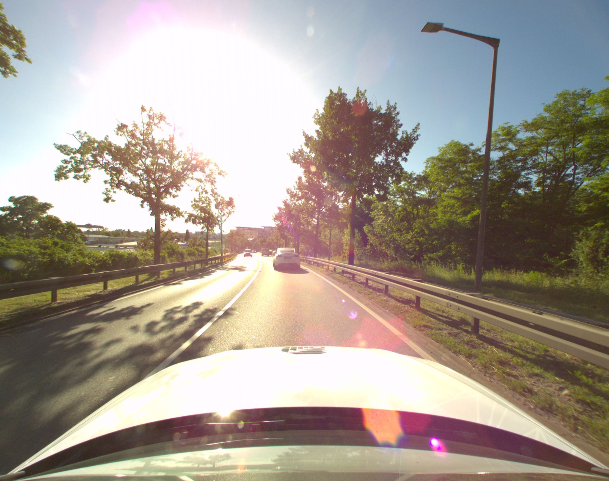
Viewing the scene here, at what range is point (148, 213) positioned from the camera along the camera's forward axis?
12653 millimetres

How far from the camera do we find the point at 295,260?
18412mm

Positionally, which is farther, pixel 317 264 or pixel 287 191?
pixel 287 191

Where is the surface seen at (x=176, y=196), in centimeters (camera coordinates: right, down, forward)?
(-685, -234, 1415)

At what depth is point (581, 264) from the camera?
11.6 meters

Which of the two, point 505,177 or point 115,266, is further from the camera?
point 505,177

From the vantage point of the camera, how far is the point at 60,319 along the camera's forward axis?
579cm

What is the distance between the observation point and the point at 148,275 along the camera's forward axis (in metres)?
13.5

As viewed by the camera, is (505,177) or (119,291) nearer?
(119,291)

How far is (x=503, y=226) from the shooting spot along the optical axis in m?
18.1

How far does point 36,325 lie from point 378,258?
25.3 meters

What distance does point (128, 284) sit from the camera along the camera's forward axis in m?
10.7

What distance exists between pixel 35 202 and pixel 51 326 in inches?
717

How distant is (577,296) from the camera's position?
25.4 ft

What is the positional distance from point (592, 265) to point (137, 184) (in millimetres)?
20702

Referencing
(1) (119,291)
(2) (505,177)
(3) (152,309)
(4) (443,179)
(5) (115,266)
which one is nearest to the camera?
(3) (152,309)

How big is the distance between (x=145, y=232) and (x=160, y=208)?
1981 centimetres

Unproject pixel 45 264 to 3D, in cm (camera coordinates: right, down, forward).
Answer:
(-1101, 99, 1109)

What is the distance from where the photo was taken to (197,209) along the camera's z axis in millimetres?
25156

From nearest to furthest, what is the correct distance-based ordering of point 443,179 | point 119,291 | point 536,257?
point 119,291 < point 536,257 < point 443,179

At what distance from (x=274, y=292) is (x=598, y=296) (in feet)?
29.6

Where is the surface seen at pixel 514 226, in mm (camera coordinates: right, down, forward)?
(13393, -869, 17337)

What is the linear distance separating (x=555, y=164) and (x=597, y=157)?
315 cm
